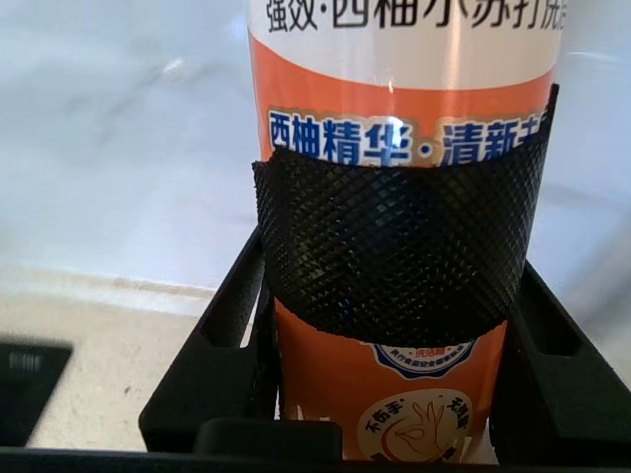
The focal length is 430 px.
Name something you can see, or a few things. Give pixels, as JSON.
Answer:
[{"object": "orange detergent bottle", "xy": [403, 65]}]

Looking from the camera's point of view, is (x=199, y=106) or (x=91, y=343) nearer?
(x=199, y=106)

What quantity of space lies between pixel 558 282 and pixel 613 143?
0.625 feet

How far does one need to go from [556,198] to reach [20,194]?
0.508 meters

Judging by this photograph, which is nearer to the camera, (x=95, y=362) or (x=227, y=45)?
(x=227, y=45)

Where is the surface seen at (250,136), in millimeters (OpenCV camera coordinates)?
(-54, -82, 356)

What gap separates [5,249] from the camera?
1.551 feet

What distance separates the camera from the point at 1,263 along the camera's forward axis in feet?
1.619

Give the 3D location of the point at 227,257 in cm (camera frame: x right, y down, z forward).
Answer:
(-9.7, 2.3, 47.5)

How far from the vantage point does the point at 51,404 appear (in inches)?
18.19

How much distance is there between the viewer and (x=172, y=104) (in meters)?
0.337

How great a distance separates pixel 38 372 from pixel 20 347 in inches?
1.77

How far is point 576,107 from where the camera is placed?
323 millimetres

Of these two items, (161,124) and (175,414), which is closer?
(175,414)

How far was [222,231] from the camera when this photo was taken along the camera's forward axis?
1.461ft

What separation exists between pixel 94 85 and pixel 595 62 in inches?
14.62

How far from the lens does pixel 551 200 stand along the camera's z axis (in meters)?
0.393

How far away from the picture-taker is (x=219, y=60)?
31.0 centimetres
